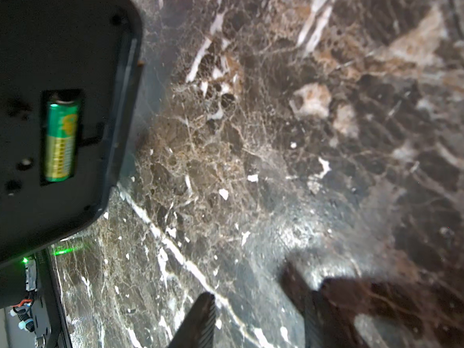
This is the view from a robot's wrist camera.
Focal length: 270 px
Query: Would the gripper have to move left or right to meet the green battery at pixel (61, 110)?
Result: Left
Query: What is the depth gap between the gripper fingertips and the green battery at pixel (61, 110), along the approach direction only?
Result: 5.1 centimetres
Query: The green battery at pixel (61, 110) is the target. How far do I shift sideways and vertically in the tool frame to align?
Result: Left: 8.9 centimetres, up: 5.0 centimetres
